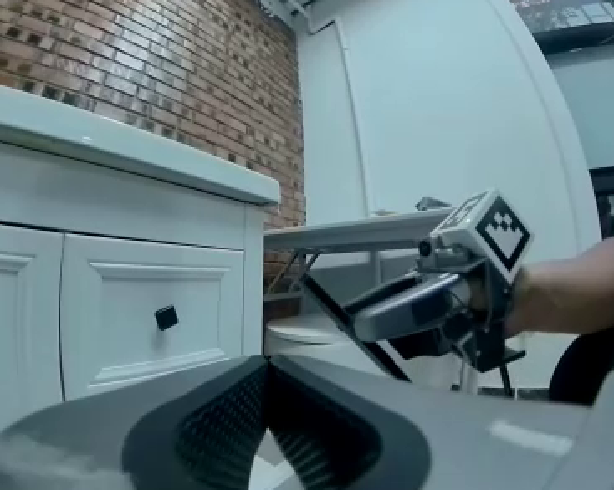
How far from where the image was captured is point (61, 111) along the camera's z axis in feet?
0.573

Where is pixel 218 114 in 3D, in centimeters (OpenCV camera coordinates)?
(-36.8, -56.6, 95.5)

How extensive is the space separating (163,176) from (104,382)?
11.65 inches

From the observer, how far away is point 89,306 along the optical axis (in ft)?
0.771

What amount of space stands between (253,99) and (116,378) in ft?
4.193

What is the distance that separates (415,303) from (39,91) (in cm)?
98.4

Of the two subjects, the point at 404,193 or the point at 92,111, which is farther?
the point at 404,193

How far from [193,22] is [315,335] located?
1.404 metres

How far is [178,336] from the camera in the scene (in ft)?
1.108

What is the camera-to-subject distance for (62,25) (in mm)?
398

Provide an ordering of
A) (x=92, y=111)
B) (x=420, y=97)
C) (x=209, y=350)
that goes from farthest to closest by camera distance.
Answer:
(x=420, y=97) → (x=92, y=111) → (x=209, y=350)

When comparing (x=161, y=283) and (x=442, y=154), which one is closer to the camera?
(x=161, y=283)

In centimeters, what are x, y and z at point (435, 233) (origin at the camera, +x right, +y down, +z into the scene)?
(13.7, -1.1, 26.4)

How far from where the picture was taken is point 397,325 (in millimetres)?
199

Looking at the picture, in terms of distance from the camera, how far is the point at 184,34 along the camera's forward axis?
2.625ft

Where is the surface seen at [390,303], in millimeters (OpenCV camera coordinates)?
(68, 47, 205)

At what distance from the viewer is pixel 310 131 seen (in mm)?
1456

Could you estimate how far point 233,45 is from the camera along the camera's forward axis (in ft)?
3.396

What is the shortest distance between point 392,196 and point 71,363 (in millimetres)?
1268

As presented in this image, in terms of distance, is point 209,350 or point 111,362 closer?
point 111,362

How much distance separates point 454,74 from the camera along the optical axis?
1053 millimetres

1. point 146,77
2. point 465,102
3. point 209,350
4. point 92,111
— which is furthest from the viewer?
point 465,102

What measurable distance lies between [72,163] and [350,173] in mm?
1251
